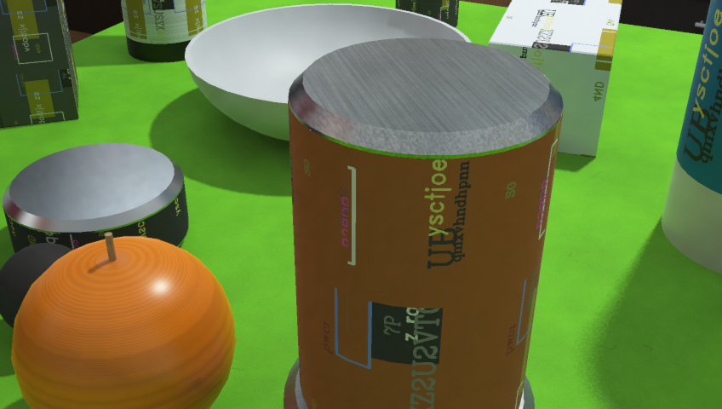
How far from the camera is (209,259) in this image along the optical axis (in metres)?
0.40

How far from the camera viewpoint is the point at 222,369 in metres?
0.29

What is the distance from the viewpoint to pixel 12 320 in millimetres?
332

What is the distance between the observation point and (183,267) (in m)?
0.28

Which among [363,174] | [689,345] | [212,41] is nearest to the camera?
[363,174]

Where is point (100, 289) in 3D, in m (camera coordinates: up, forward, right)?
(-0.027, 0.266, -0.084)

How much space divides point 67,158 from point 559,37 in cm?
28.7

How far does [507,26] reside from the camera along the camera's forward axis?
19.90 inches

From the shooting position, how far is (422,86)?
217 millimetres

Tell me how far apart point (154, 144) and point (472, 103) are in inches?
13.38

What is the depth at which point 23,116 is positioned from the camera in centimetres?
52.8

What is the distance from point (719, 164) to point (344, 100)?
237 mm

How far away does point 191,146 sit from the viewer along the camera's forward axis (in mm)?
508

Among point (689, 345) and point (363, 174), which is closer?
point (363, 174)

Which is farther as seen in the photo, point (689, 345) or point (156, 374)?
point (689, 345)

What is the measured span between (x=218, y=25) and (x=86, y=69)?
12.5 centimetres

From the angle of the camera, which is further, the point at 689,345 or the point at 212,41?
the point at 212,41

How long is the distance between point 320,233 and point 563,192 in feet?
0.90

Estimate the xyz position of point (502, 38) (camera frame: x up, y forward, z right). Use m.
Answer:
(0.098, 0.487, 0.084)

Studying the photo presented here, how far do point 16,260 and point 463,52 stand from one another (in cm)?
20.6

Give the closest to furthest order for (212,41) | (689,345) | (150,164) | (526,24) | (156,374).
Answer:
(156,374) → (689,345) → (150,164) → (526,24) → (212,41)

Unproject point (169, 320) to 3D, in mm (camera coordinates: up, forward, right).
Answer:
(-38, 267, -62)

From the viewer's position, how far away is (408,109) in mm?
205
